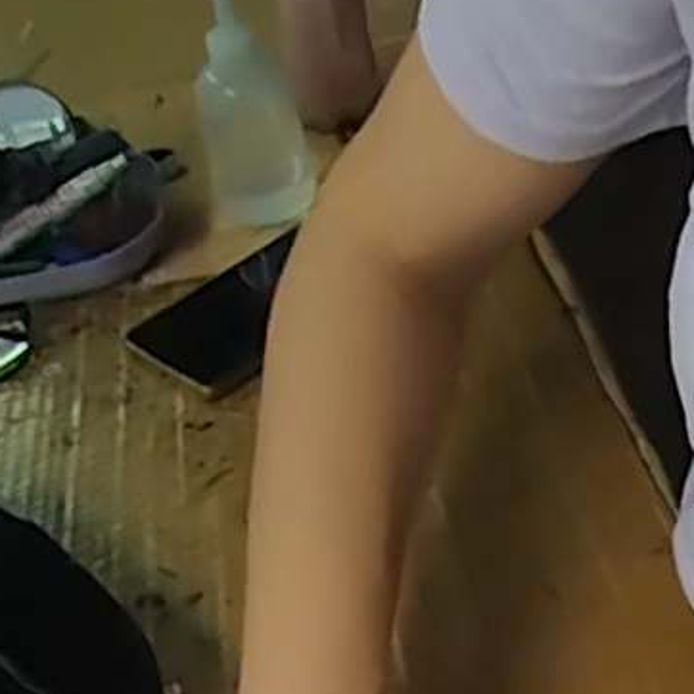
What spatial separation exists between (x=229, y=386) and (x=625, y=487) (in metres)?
0.212

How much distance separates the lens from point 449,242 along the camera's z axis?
1.348 ft

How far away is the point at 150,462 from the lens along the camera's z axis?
0.554 meters

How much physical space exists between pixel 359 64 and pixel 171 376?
352 mm

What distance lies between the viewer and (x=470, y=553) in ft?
1.589

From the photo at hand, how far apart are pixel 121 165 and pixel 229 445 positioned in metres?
0.201

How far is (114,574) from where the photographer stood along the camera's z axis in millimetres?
502

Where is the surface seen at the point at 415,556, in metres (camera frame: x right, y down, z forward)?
(0.030, 0.093, 0.482)

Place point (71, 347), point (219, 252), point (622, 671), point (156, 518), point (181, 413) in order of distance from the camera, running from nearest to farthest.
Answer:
1. point (622, 671)
2. point (156, 518)
3. point (181, 413)
4. point (71, 347)
5. point (219, 252)

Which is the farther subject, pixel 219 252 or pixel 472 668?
pixel 219 252

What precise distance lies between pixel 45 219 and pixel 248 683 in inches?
14.91

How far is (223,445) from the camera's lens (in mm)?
555

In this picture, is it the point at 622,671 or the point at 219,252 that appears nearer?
the point at 622,671

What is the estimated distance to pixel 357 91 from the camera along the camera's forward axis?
2.753ft

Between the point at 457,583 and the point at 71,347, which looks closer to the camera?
the point at 457,583

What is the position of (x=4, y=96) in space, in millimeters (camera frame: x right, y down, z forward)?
(-200, -146, 681)

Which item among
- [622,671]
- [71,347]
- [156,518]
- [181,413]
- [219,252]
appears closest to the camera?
[622,671]

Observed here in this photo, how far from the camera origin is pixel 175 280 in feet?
2.246

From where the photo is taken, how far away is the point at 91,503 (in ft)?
1.769

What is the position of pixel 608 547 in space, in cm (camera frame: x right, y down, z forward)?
(11.5, 8.8, 47.4)

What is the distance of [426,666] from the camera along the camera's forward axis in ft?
1.462

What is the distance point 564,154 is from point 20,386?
372mm

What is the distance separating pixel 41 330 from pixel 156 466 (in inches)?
5.39
